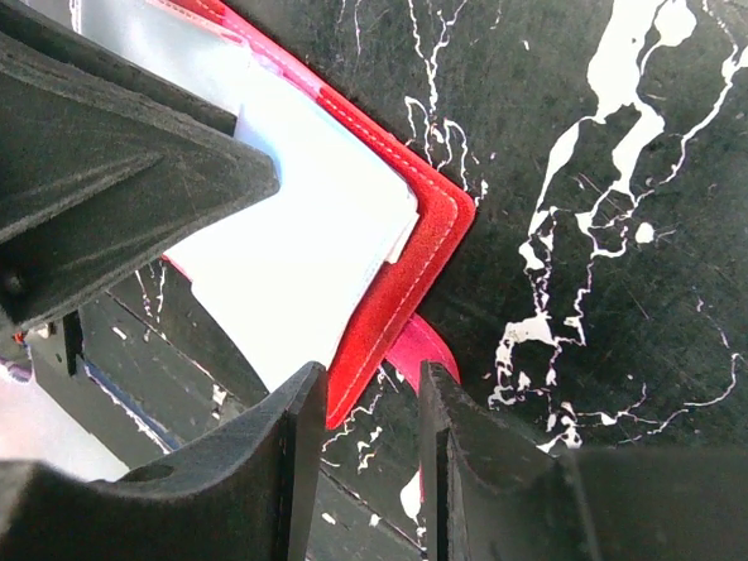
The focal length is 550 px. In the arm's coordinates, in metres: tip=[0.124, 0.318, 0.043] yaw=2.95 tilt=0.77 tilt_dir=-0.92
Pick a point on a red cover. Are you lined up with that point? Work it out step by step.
Red cover: pixel (402, 283)
Going straight down, the gripper lands at: (423, 337)
Gap right in the picture ~ -0.006 m
Gap up in the picture ~ 0.017 m
Picture right, in the arm's axes = (cos(yaw), sin(yaw)) = (cos(2.95), sin(2.95)) = (-0.982, 0.190)
Picture up, in the arm's axes = (-sin(yaw), cos(yaw)) = (-0.190, -0.982)
Move = gap right * picture right + gap up * picture up = -0.006 * (-0.982, 0.190) + 0.017 * (-0.190, -0.982) = (0.003, -0.018) m
New position = tip + move = (0.124, 0.318) + (0.003, -0.018) = (0.127, 0.300) m
Distance to move = sqrt(0.003**2 + (-0.018)**2) = 0.018 m
Lined up (within 0.02 m)? 0.018 < 0.02, so yes
